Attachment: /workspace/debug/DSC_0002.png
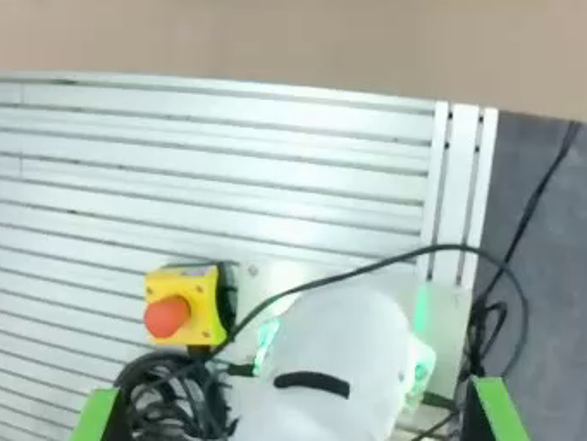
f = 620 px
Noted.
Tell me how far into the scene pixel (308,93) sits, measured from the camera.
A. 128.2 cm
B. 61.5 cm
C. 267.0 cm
B.
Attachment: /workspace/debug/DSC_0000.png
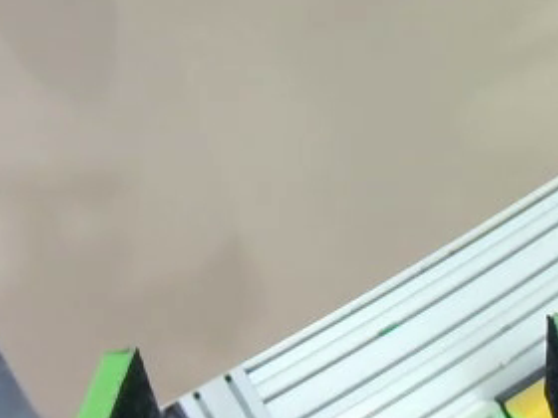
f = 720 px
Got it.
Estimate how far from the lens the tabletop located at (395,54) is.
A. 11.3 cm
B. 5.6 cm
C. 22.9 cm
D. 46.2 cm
D.
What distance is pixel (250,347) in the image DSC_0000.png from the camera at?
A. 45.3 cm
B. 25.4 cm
A.
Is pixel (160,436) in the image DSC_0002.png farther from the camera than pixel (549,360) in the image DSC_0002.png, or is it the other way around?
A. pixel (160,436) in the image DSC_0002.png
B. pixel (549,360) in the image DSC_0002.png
B.
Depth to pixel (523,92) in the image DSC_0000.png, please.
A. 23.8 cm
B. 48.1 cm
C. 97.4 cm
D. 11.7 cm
B.
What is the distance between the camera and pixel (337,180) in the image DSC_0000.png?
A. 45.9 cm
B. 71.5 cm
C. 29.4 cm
A.
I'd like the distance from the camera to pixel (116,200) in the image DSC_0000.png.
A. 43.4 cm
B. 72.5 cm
A.
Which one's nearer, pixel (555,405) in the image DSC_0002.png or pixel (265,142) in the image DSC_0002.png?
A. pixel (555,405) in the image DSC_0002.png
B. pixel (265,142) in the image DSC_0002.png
B.
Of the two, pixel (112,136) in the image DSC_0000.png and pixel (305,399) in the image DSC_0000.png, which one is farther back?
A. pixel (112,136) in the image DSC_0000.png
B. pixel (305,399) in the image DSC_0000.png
B.
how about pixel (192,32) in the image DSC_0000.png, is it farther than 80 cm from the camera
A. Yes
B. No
B.
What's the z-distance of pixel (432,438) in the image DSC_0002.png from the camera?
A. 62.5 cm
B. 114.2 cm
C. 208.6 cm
A.
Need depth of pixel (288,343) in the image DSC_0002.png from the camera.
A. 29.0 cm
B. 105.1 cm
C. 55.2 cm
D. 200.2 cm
C.
